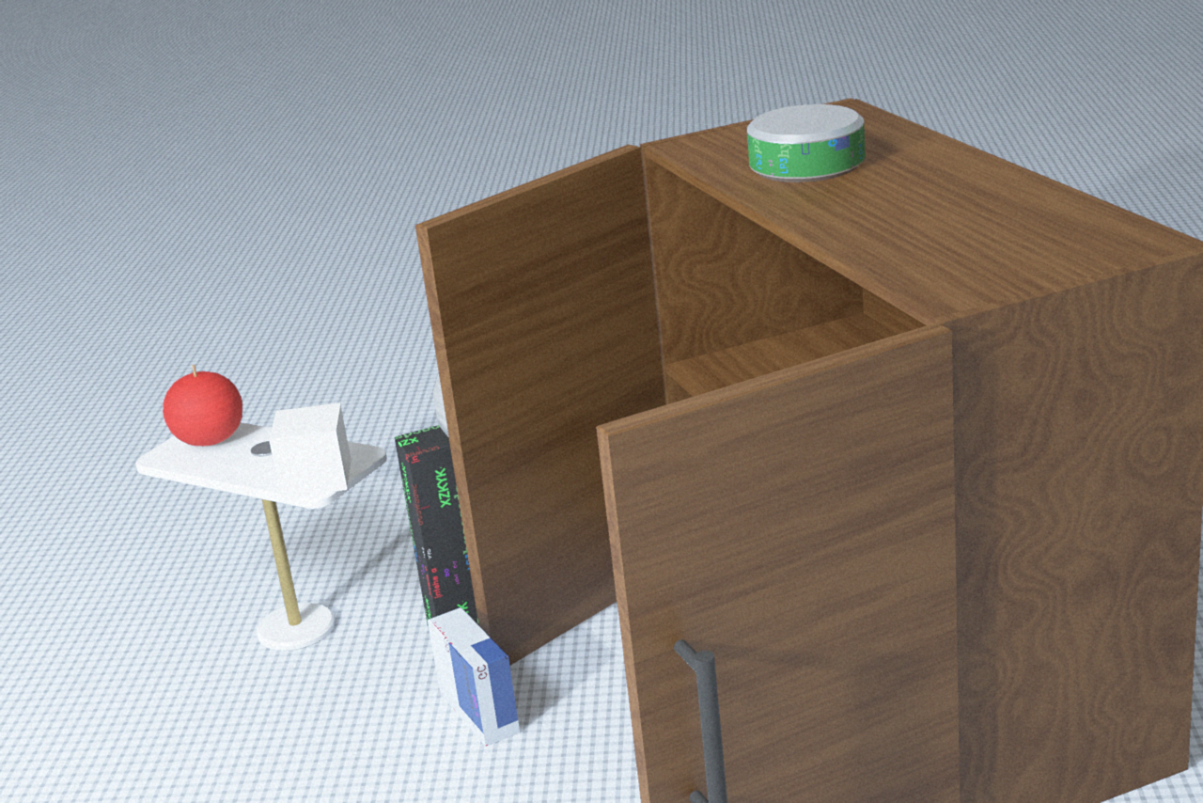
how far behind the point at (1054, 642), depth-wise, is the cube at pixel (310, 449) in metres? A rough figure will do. Around 0.2 meters
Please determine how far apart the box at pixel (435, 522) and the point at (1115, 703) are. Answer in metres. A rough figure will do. Around 0.5 meters
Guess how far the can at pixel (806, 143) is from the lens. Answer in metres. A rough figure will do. Around 1.2 meters
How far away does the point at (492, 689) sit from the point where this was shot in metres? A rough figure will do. Around 1.3 meters
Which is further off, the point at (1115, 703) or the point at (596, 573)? The point at (596, 573)
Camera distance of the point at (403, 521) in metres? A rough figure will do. Around 1.6 meters
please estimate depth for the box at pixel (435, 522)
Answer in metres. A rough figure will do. Around 1.4 meters
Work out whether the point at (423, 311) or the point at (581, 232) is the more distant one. The point at (423, 311)
